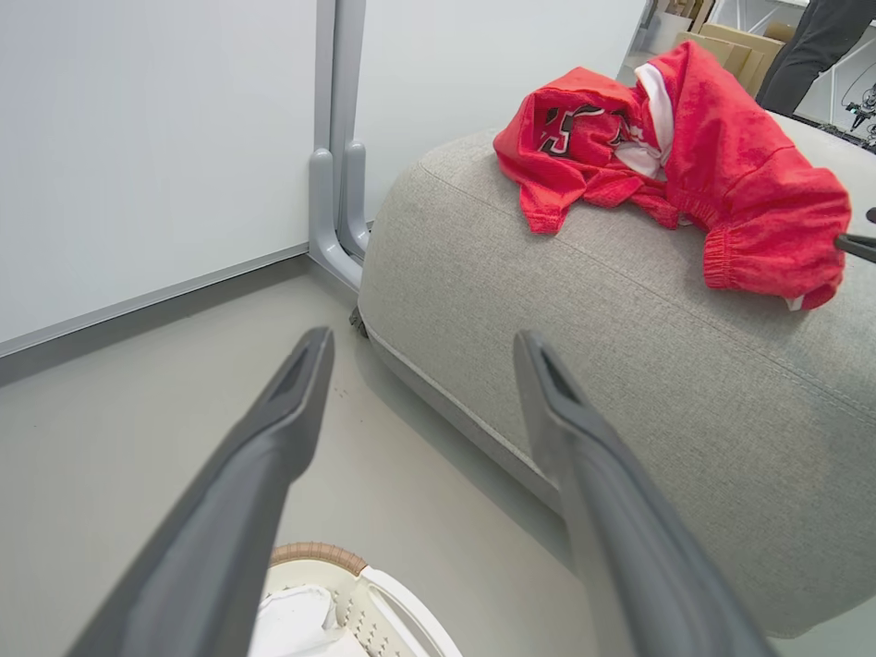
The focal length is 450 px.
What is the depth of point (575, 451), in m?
0.074
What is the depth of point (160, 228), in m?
0.573
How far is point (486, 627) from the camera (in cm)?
44.0
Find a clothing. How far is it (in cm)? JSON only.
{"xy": [666, 144], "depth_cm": 36.5}
